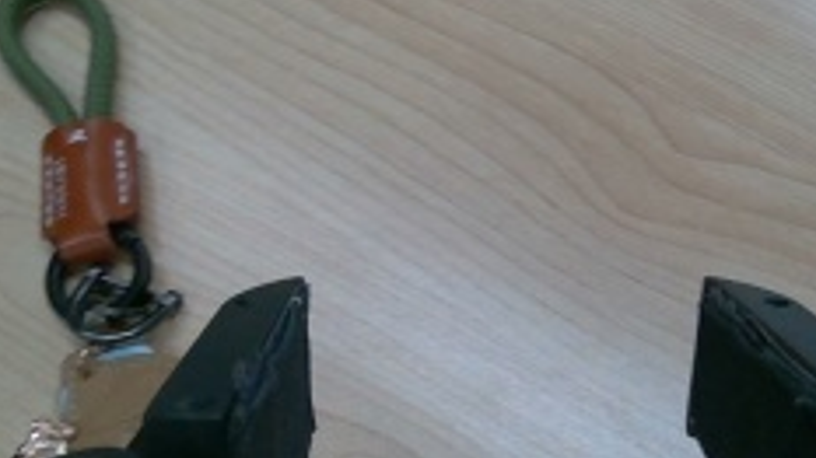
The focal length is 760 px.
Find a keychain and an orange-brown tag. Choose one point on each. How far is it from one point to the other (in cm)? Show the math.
Keychain: pixel (110, 309), depth ≈ 18.8 cm
Orange-brown tag: pixel (89, 148), depth ≈ 19.9 cm
Offset in the image plane ≈ 4.3 cm
Depth offset = 19.9 − 18.8 = 1.1 cm
Distance = √(offset in the image plane² + depth offset²) = √(4.3² + 1.1²) = 4.4 cm
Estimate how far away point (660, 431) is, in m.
0.179
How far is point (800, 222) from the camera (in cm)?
20.0
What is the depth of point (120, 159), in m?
0.200
